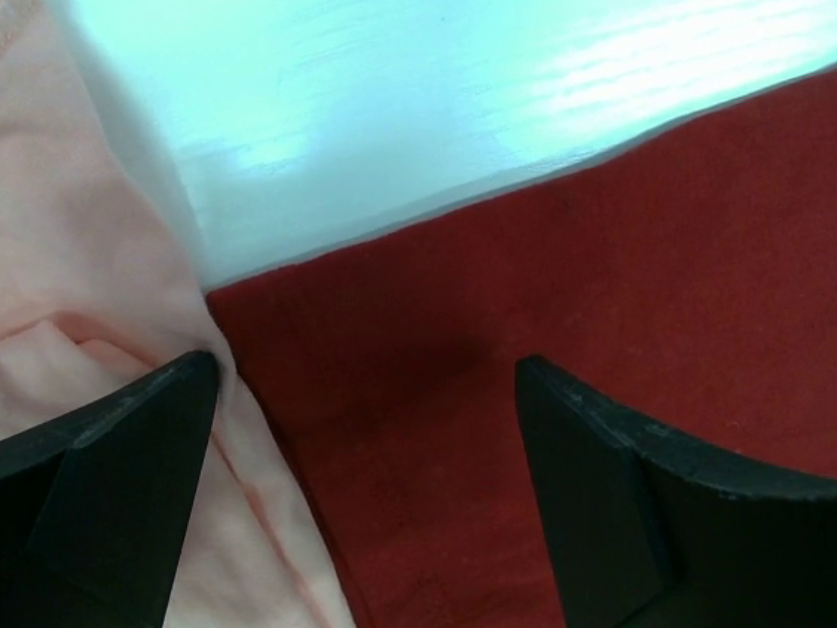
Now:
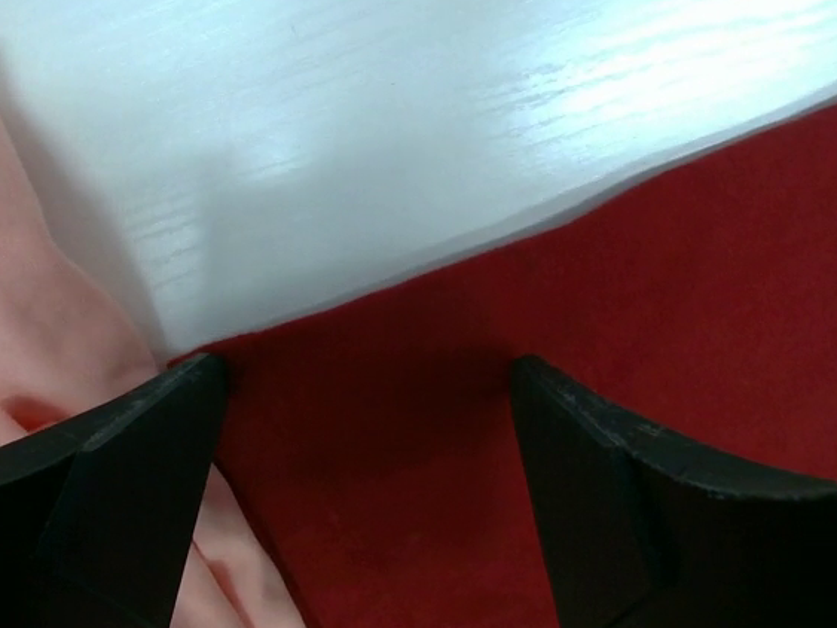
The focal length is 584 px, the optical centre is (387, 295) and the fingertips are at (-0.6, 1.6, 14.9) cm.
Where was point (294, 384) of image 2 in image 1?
[329, 314]
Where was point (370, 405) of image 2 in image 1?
[403, 337]
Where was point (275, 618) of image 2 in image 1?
[302, 542]
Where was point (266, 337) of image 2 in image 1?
[306, 269]
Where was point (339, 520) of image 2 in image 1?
[365, 450]
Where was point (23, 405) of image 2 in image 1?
[71, 318]
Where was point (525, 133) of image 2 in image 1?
[558, 78]
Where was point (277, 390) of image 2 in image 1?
[312, 319]
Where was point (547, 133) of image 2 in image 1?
[580, 79]
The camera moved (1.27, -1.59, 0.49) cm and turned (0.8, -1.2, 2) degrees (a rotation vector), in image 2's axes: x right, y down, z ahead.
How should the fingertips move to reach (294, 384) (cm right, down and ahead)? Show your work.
Match in image 1: (329, 314)
Lens distortion: small
Without the rotation = (329, 314) rotated by (-0.8, 1.2, -2) degrees = (342, 324)
Disparity in y = 324 − 384 = -60 px
Pixels from centre = 324 − 295 = 29 px
Depth = (focal length × move down − pixels from centre × move ahead) / disparity = (584 × (-1.59) − 29 × 0.49) / (-60) = (-928.56 − 14.21) / (-60) = -942.77 / (-60) = 15.7 cm
Right of the camera = (x − centre x) × depth / focal length = (294 − 387) × 15.7 / 584 = -2.5 cm
Down from the camera = (y − centre y) × depth / focal length = (384 − 295) × 15.7 / 584 = 2.4 cm
Offset = (right, down, depth) − fingertips = (-2.5, 2.4, 15.7) − (-0.6, 1.6, 14.9) = (-1.9, 0.8, 0.8) cm
Would the fingertips close on that exact spot? maybe
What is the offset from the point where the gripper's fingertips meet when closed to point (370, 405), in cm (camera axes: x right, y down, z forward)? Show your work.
Match in image 1: (403, 337)
Lens distortion: small
Without the rotation = (403, 337) rotated by (-0.8, 1.2, -2) degrees = (417, 344)
Disparity in y = 344 − 405 = -61 px
Pixels from centre = 344 − 295 = 49 px
Depth = (focal length × move down − pixels from centre × move ahead) / disparity = (584 × (-1.59) − 49 × 0.49) / (-61) = (-928.56 − 24.01) / (-61) = -952.57 / (-61) = 15.6 cm
Right of the camera = (x − centre x) × depth / focal length = (370 − 387) × 15.6 / 584 = -0.5 cm
Down from the camera = (y − centre y) × depth / focal length = (405 − 295) × 15.6 / 584 = 2.9 cm
Offset = (right, down, depth) − fingertips = (-0.5, 2.9, 15.6) − (-0.6, 1.6, 14.9) = (0.1, 1.3, 0.7) cm
Would the fingertips close on that exact spot? maybe
